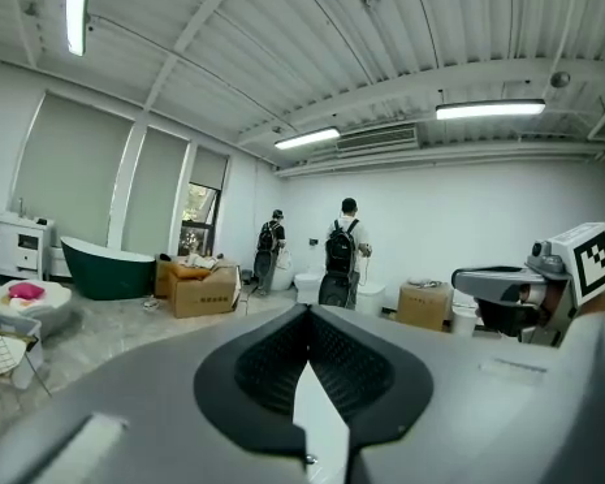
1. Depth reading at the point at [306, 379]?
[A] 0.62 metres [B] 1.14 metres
[B] 1.14 metres
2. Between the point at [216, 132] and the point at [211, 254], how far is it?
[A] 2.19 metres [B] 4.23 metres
[A] 2.19 metres
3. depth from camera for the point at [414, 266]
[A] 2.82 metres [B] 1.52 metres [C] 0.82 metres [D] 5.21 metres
[A] 2.82 metres
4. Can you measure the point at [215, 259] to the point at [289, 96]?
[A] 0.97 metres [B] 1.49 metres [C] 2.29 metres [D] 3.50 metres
[C] 2.29 metres
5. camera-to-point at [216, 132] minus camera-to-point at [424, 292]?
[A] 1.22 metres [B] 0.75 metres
[B] 0.75 metres
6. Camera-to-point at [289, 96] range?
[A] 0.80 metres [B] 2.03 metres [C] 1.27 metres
[B] 2.03 metres
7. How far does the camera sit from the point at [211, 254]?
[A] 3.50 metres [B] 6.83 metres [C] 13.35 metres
[A] 3.50 metres
